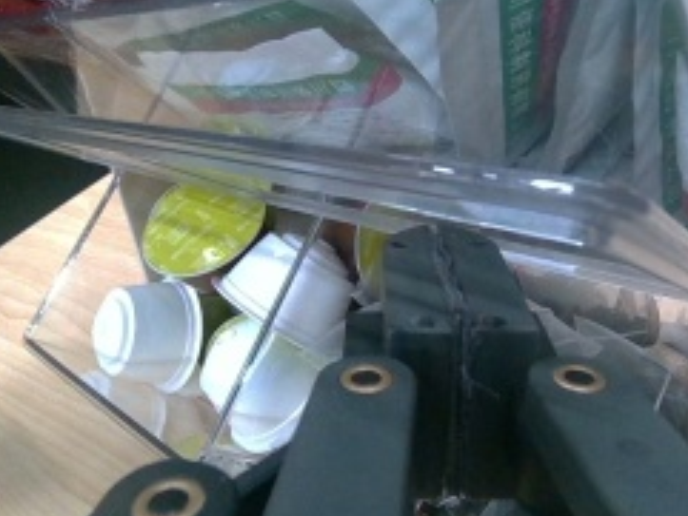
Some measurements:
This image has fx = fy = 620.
Question: Is point (229,1) nearer than 21 centimeters to the camera or not? Reply YES or NO.
Answer: YES

Question: What's the range from the camera to point (269,132)?
Answer: 15.2 centimeters

Question: Please identify which of point (346,486) and point (560,66) is nearest the camera.
Answer: point (346,486)

Question: Who's farther from the camera here, point (272,317) or point (18,323)?
Answer: point (18,323)

Question: From where this photo was taken, how far away is point (618,460)?
Answer: 5.7 centimeters

